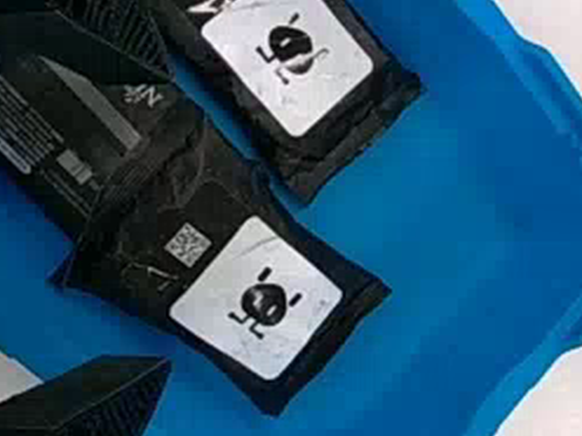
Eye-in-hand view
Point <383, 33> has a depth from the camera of 0.266 metres.
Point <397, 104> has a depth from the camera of 0.265 metres.
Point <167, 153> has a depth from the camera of 0.231 metres.
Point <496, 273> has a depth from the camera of 0.286 metres.
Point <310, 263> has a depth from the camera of 0.245 metres.
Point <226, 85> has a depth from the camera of 0.240 metres.
